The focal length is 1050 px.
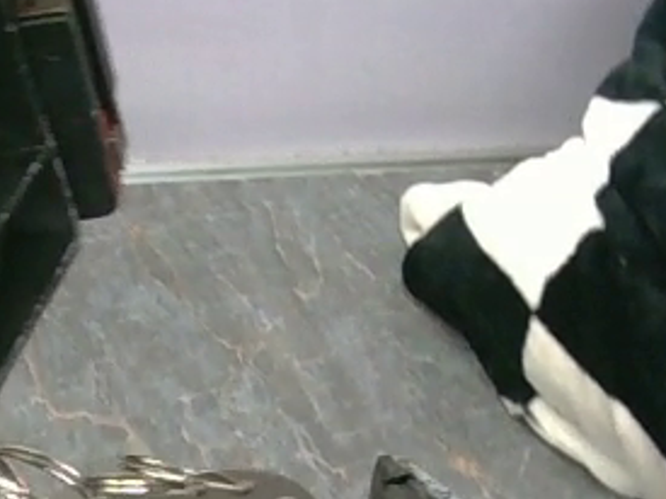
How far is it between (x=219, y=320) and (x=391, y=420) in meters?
0.13

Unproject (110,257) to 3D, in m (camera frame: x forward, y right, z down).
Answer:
(0.688, -0.149, 0.006)

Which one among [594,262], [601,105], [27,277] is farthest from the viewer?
[601,105]

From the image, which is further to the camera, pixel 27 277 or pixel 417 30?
pixel 417 30

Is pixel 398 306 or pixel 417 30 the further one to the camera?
pixel 417 30

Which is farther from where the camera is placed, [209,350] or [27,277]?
[209,350]

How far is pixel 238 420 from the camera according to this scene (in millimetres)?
605

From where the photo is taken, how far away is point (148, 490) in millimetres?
165

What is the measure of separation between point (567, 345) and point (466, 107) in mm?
362

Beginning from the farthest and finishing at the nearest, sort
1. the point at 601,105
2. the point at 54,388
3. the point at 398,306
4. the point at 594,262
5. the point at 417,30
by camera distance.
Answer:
the point at 417,30 → the point at 398,306 → the point at 601,105 → the point at 54,388 → the point at 594,262

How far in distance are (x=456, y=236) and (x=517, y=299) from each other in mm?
74

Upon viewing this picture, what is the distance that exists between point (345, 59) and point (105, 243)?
25.0 centimetres

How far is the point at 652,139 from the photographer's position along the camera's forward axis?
569 mm

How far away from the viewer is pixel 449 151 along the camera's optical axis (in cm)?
89.3

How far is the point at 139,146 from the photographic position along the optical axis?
0.83m

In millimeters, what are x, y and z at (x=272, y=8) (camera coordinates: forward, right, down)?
(783, -47, -173)

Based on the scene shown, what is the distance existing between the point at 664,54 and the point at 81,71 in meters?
0.47

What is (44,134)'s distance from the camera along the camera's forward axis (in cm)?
20.2

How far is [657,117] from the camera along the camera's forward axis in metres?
0.58

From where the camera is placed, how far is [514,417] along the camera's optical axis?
64.2 centimetres

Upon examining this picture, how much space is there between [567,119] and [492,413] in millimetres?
362

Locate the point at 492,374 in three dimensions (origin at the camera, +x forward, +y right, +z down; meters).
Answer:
(0.654, 0.095, 0.077)

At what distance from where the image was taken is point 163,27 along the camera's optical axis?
769 millimetres
